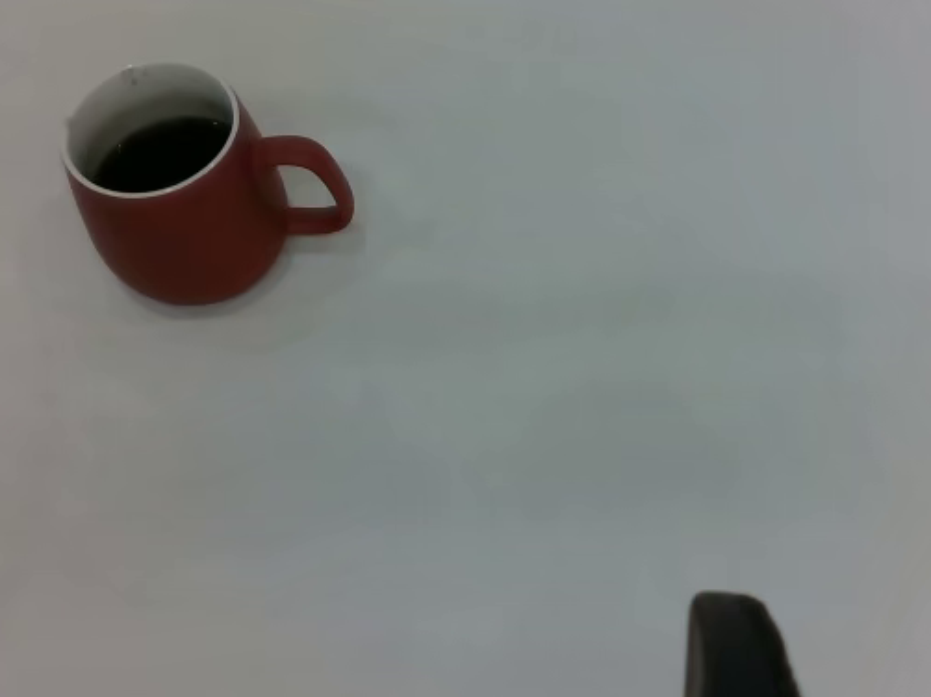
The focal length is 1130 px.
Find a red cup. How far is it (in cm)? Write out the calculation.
Location: (184, 204)
Edges: (127, 68), (262, 277)
Apparent size = √((262 - 127)² + (277 - 68)²) = 249 px
Actual size ≈ 11.6 cm
Distance from the camera = focal length × actual size / apparent size = 1130 × 11.6 / 249 = 52.6 cm
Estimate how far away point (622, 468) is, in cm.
51.3
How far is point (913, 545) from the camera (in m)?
0.494
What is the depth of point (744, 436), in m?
0.521
